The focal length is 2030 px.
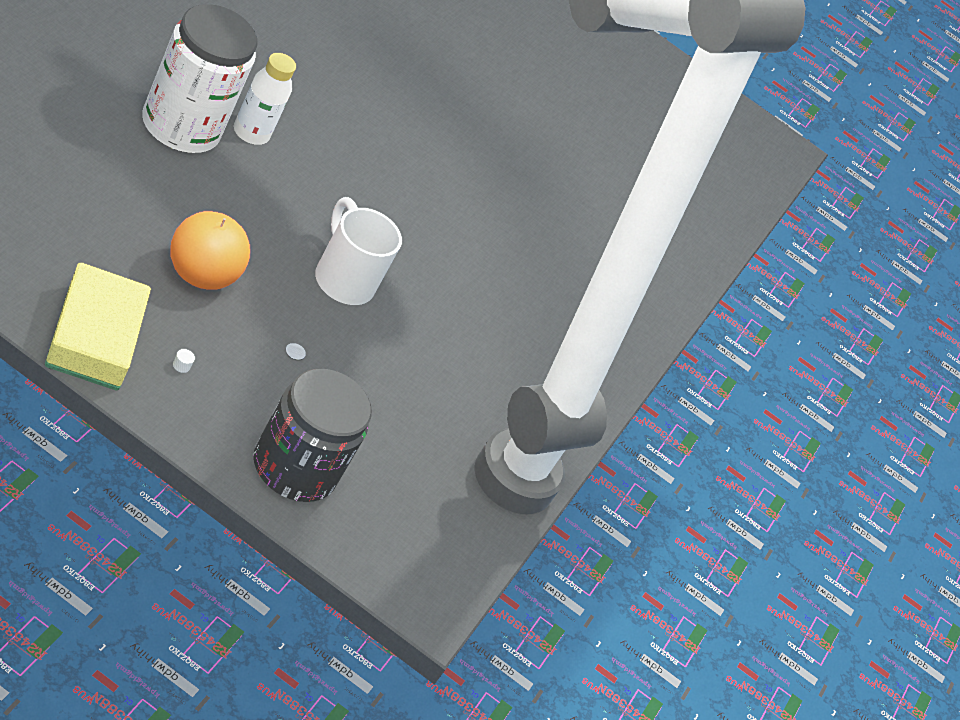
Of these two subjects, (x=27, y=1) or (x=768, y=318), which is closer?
(x=27, y=1)

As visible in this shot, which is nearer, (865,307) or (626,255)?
(626,255)

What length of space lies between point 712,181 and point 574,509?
3.166 feet

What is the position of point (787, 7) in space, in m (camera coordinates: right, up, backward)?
(0.256, 0.293, -1.691)

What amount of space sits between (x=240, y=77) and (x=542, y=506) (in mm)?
544

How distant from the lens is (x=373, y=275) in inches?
82.54

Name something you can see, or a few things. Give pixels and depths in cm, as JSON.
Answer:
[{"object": "cap", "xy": [183, 361], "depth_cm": 195.9}, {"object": "bottle", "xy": [265, 100], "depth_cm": 218.1}]

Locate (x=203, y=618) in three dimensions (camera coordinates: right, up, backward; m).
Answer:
(-0.397, -0.371, -2.919)

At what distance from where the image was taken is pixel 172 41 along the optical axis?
82.61 inches

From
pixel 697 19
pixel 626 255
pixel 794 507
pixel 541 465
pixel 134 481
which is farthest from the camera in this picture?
pixel 794 507

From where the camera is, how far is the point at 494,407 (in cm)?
211.2

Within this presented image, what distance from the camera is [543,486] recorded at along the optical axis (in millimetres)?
2016

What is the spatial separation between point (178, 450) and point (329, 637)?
1131mm

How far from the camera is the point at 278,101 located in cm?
218.4

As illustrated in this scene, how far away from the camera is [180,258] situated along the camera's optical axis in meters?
2.01

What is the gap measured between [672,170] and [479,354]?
1.453 feet

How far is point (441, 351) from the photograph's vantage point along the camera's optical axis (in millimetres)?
2134

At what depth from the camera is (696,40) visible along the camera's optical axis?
171.0 cm
